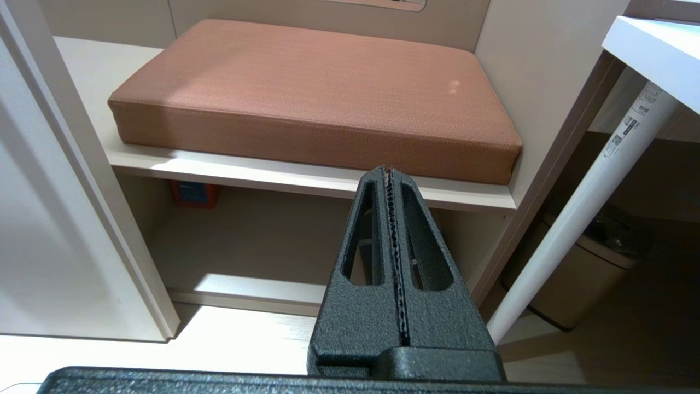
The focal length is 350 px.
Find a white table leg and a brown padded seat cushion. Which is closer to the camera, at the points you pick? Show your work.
White table leg: at (654, 104), depth: about 37.9 cm
Brown padded seat cushion: at (256, 91), depth: about 59.9 cm
Compare the depths: 37.9 < 59.9
Closer: white table leg
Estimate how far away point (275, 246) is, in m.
0.91
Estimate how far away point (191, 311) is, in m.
0.83
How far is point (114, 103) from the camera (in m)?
0.56
